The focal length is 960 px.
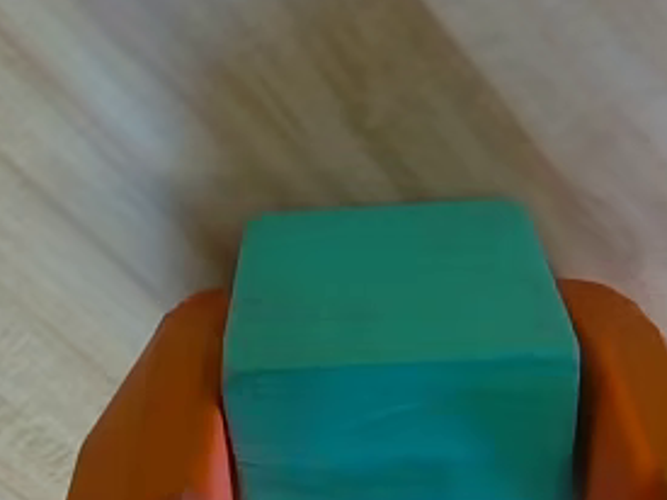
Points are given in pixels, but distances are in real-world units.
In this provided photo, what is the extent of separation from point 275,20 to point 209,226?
0.107ft

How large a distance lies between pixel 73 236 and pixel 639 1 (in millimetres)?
87

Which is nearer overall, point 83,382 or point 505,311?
point 505,311

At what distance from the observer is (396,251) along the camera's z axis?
0.409 ft

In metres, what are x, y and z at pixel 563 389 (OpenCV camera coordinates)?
(0.026, 0.016, 0.108)

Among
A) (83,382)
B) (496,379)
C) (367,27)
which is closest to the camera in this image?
(496,379)

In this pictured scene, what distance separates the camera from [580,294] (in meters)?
0.13

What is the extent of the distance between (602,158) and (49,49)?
0.08 m

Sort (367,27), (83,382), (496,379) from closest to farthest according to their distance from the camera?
(496,379) → (367,27) → (83,382)

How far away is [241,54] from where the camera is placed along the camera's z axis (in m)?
0.13

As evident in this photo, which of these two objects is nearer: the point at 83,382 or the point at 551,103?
the point at 551,103

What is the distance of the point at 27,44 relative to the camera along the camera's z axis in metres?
0.13

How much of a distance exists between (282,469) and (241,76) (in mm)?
54

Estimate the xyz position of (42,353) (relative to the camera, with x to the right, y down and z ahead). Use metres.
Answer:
(-0.047, 0.017, 0.153)

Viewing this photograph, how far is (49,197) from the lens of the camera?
0.14 m

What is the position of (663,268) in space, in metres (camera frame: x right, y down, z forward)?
(0.051, 0.003, 0.146)

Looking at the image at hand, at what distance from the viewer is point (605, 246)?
144 millimetres

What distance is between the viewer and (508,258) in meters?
0.12

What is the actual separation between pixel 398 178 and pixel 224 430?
0.05 metres

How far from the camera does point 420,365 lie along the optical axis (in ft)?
0.35

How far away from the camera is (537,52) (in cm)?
13.0
